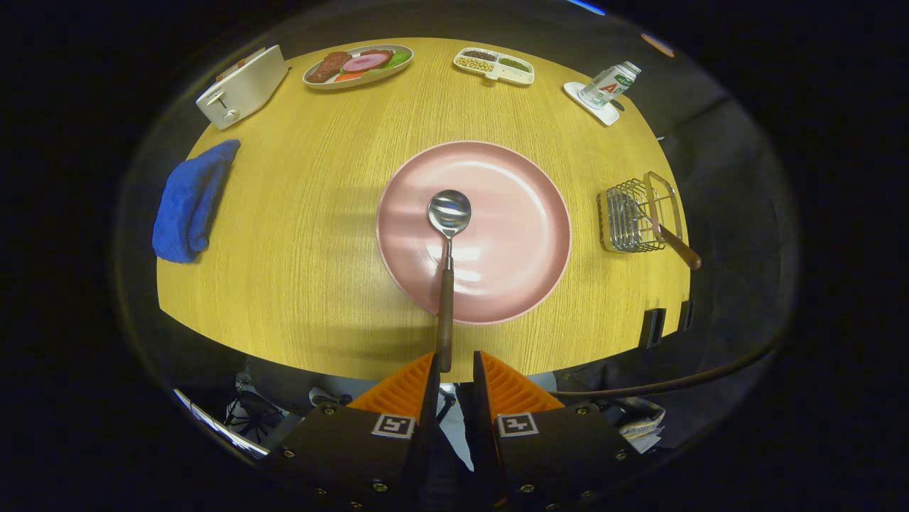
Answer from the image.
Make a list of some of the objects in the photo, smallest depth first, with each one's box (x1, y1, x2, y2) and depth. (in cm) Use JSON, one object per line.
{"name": "utensil with brown handle", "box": [428, 190, 472, 373], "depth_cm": 21.7}
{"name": "pink plate", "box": [376, 141, 571, 324], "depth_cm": 24.4}

